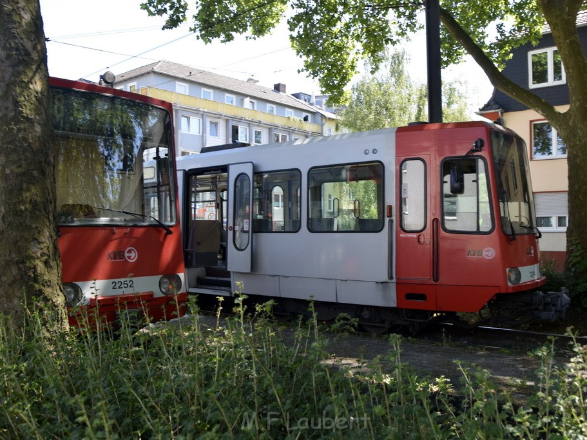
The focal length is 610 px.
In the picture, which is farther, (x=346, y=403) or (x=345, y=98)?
(x=345, y=98)

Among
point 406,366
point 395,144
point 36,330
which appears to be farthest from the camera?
point 395,144

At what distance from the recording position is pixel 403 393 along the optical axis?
3124mm

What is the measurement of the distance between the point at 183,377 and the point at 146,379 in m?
0.40

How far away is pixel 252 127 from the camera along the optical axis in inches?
2271

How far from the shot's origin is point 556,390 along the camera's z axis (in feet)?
10.1

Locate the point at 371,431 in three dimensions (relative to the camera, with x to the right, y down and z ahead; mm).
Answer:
(378, 1024, 2938)

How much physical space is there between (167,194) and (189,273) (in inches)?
175

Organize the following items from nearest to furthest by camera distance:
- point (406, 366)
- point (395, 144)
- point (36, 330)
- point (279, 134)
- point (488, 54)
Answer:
point (406, 366)
point (36, 330)
point (395, 144)
point (488, 54)
point (279, 134)

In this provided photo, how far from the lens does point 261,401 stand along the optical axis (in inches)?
140

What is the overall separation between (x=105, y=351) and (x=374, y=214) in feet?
17.8

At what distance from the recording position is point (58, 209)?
6.39 metres

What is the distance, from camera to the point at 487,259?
8223 mm

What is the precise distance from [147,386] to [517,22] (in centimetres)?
1396

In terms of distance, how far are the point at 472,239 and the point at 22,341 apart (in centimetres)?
587

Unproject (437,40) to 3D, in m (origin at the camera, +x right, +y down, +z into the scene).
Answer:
(2.52, -3.15, 10.61)

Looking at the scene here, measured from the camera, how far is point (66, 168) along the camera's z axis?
651 centimetres

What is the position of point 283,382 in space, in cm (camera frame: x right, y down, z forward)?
(-6, 103, 385)

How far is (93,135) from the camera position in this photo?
22.3 ft

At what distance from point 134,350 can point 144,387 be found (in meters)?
0.63

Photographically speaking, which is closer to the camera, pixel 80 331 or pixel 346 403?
pixel 346 403

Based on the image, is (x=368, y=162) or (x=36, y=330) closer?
(x=36, y=330)

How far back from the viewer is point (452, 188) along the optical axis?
822cm
